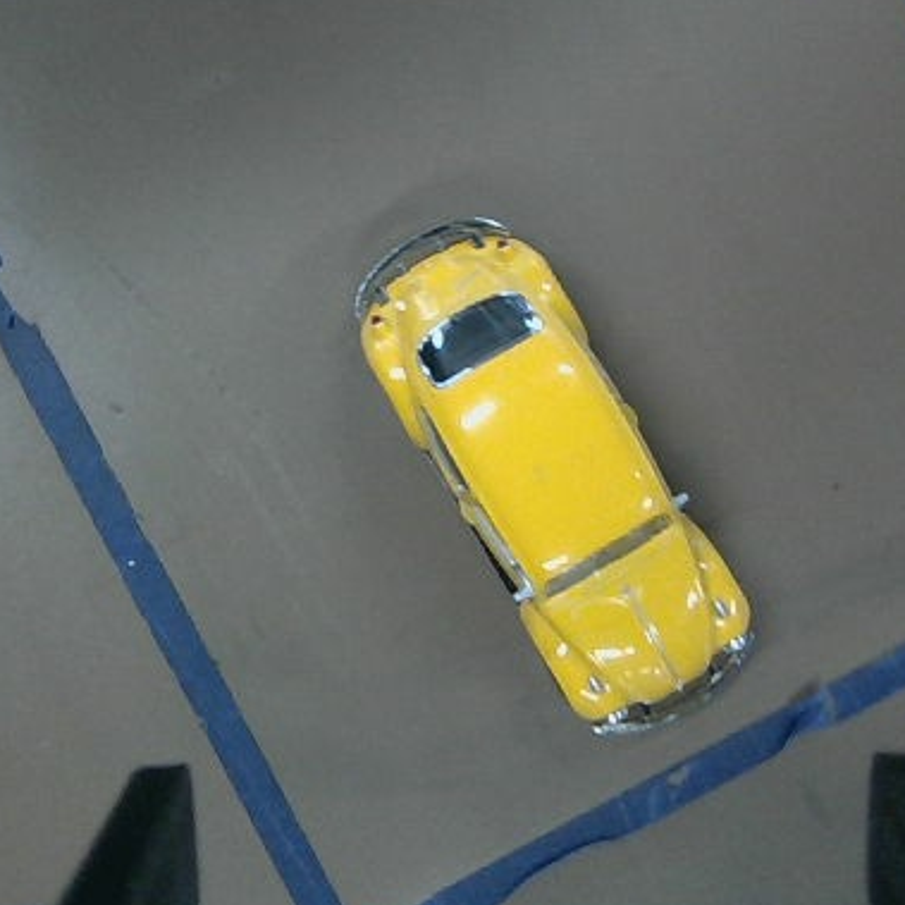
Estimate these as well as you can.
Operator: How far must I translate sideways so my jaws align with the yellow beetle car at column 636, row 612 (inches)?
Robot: It comes to 1.2in to the right.
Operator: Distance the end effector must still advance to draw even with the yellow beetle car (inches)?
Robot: 3.5in along the approach axis.
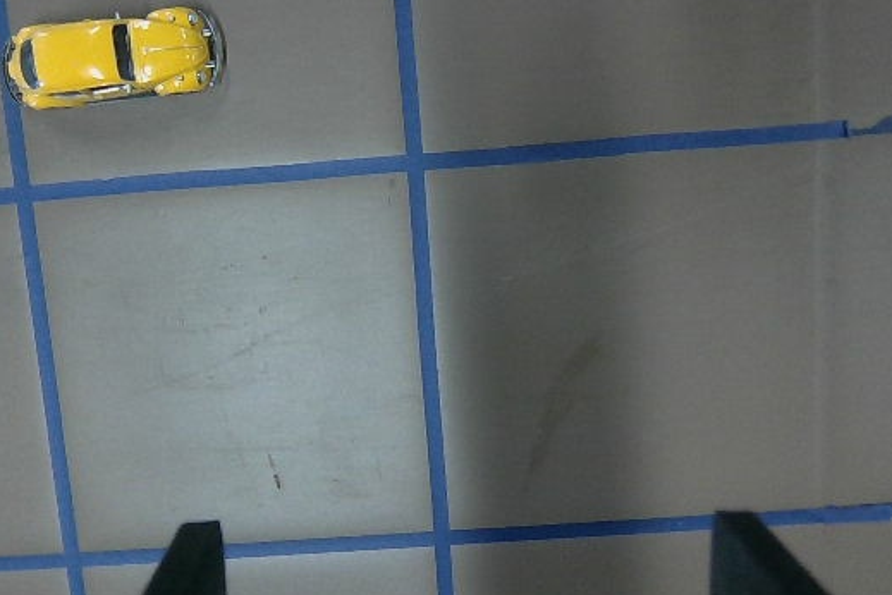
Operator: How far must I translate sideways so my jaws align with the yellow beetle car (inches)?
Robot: It comes to 5.8in to the left.
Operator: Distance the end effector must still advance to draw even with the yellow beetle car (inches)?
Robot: 11.8in along the approach axis.
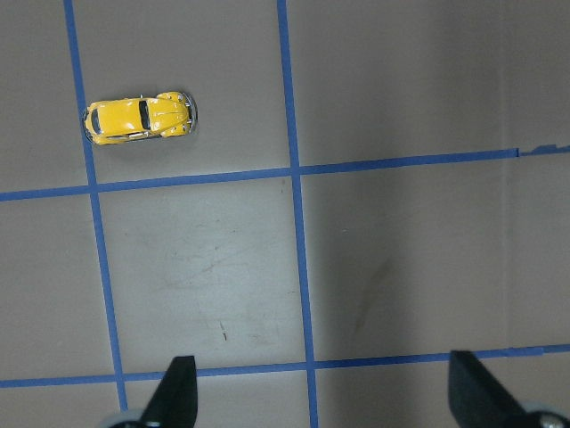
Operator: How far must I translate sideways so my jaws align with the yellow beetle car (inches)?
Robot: It comes to 5.6in to the left.
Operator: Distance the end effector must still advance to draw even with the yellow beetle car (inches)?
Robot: 12.0in along the approach axis.
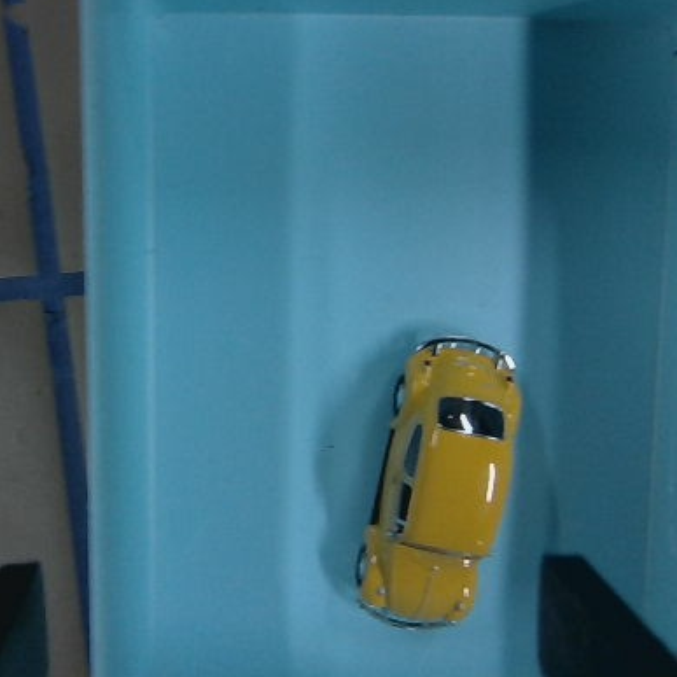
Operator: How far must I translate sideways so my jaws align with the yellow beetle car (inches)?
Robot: It comes to 2.8in to the right.
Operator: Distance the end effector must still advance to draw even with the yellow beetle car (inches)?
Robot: 5.9in along the approach axis.
